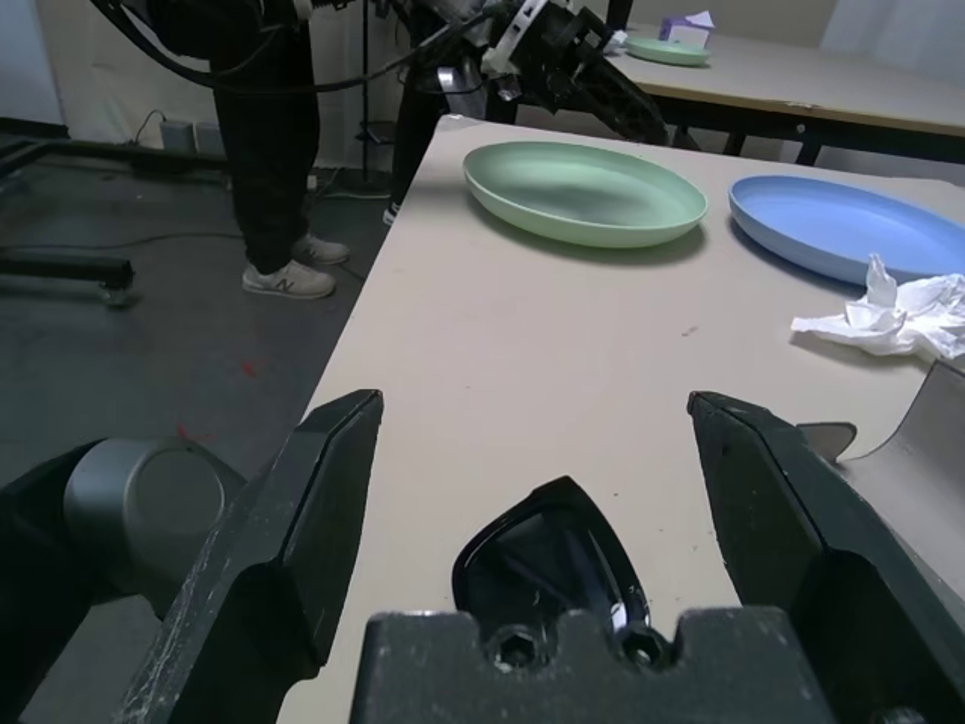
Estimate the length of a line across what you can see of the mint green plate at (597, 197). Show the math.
Physical size ≈ 18.4 cm
Edges: (466, 175), (703, 215)
Apparent size = √((703 − 466)² + (215 − 175)²) = 240 px
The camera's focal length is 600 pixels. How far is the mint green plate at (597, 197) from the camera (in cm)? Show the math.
Depth = focal length × physical size ÷ apparent size = 600 × 18.4 ÷ 240 = 46.0 cm
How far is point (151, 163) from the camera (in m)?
2.156
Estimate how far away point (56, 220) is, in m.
1.779
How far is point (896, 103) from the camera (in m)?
1.196
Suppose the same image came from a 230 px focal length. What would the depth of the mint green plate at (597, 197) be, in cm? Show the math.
Depth = focal length × physical size ÷ apparent size = 230 × 18.4 ÷ 240 = 17.6 cm
